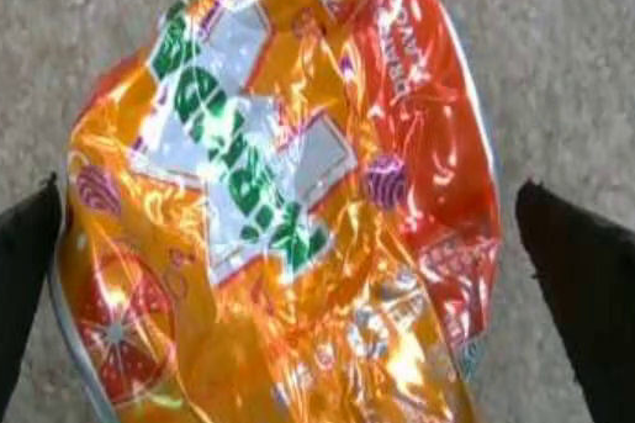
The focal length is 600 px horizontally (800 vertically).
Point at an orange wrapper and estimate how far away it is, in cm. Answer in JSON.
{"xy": [278, 255], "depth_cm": 10.5}
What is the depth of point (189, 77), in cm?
11.1
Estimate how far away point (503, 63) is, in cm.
15.4
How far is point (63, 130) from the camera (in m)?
0.15
